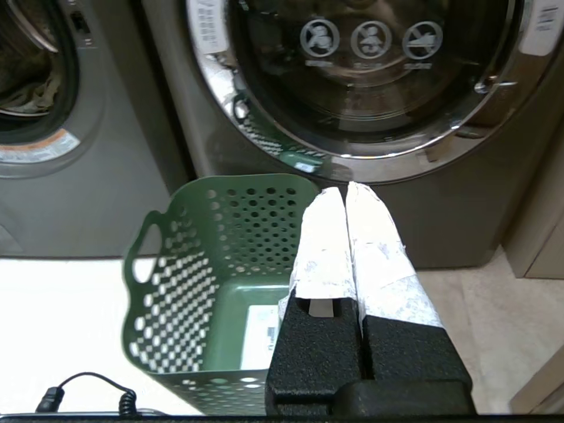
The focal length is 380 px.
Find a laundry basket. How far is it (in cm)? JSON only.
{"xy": [200, 326], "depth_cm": 77.9}
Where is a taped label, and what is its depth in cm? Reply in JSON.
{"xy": [38, 151], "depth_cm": 77.4}
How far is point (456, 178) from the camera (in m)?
0.71
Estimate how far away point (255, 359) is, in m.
0.79
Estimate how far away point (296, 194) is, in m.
0.75
